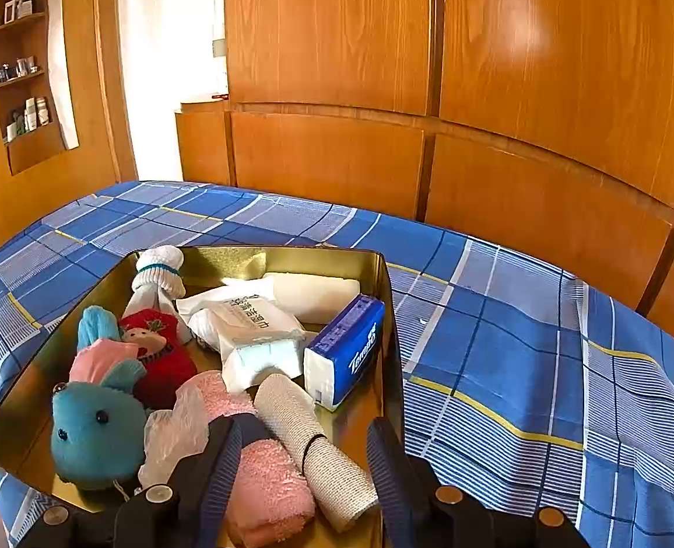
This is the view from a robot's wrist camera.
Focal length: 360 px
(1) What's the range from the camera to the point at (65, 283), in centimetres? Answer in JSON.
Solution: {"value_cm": 38.1}
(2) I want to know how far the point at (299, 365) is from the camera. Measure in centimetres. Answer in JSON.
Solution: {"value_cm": 24.6}
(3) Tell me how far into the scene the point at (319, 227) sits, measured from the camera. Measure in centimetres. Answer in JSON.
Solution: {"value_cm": 49.8}
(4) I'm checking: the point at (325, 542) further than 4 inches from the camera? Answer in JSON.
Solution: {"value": true}
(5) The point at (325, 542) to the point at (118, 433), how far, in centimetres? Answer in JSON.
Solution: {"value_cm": 13.7}
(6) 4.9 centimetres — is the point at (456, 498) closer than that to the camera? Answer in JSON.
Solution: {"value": false}
